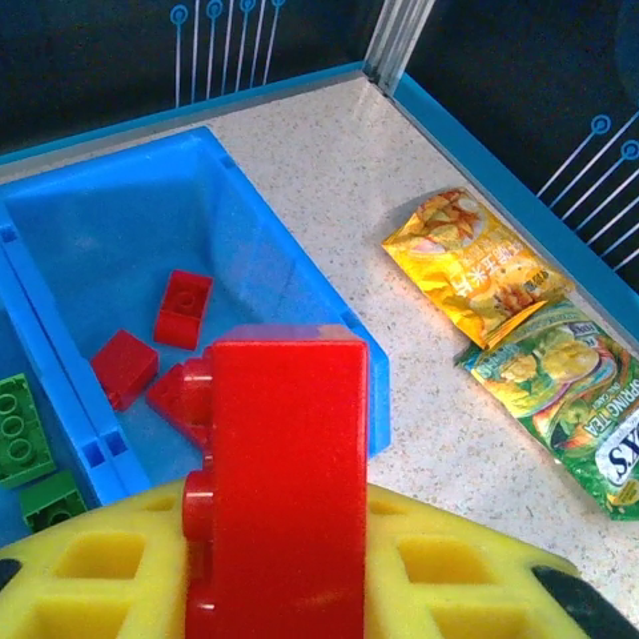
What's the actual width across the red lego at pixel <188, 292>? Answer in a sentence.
A grasp on the red lego at pixel <188, 292> requires a jaw opening of about 0.032 metres.
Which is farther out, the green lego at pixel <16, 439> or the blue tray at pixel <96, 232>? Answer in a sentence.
Given the green lego at pixel <16, 439> and the blue tray at pixel <96, 232>, the farther one from the lens is the blue tray.
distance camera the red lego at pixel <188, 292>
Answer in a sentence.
The red lego at pixel <188, 292> sits 0.391 metres from the camera.
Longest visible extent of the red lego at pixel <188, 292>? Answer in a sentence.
At its longest, the red lego at pixel <188, 292> measures roughly 0.056 metres.
